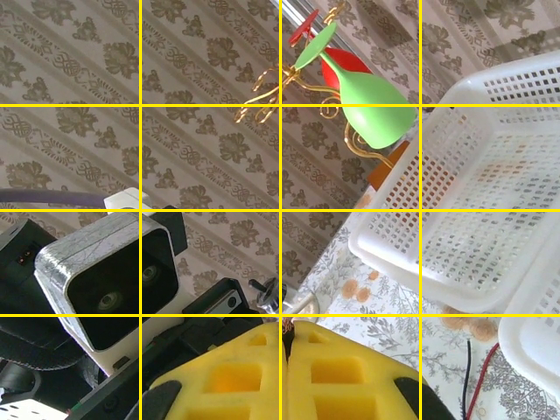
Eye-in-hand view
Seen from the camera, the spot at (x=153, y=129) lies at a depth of 68.6 cm.
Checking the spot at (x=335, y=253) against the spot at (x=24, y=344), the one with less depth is the spot at (x=24, y=344).
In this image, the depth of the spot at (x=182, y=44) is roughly 68.0 cm.
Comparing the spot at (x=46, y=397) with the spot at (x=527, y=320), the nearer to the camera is the spot at (x=46, y=397).
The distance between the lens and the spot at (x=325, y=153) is 82.8 cm.
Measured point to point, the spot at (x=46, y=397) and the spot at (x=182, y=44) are 65.1 cm apart.
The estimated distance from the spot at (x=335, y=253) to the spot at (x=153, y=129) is 45.6 cm.
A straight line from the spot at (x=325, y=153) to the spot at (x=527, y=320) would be 59.4 cm long.
